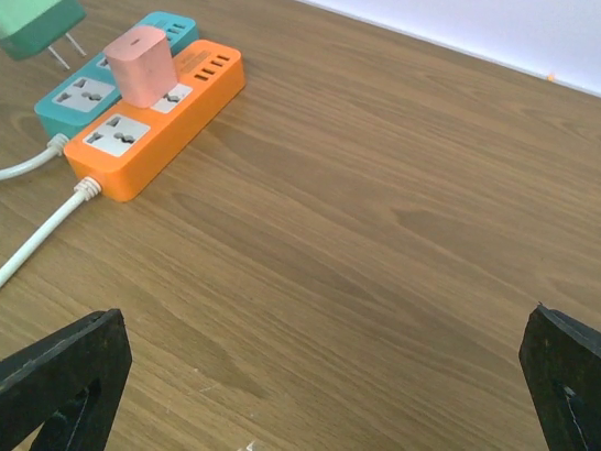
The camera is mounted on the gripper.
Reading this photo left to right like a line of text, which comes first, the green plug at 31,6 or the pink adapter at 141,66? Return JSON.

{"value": "the green plug"}

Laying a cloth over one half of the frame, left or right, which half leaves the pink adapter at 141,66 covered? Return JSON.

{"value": "left"}

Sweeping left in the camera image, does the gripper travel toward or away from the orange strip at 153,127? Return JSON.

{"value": "toward"}

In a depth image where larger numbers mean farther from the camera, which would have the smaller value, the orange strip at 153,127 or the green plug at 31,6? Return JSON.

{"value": "the green plug"}

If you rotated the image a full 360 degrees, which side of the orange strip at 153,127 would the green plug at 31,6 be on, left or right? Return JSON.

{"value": "left"}

